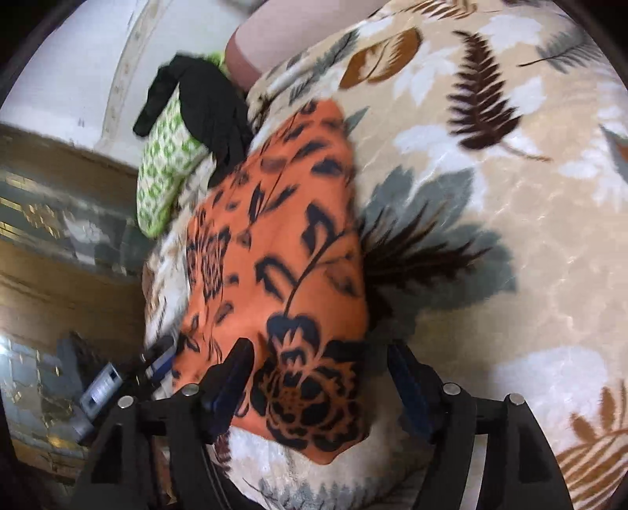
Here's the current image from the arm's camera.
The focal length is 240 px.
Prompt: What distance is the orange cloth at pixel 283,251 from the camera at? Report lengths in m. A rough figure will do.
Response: 0.13 meters

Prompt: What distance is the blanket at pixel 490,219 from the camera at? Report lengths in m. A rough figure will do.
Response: 0.11 meters

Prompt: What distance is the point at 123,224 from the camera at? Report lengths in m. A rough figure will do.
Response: 0.89 meters

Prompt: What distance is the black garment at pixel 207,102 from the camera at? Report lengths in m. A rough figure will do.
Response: 0.37 meters

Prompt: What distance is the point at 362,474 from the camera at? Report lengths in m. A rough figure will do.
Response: 0.11 meters

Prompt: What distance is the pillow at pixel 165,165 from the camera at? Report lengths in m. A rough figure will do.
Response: 0.46 meters

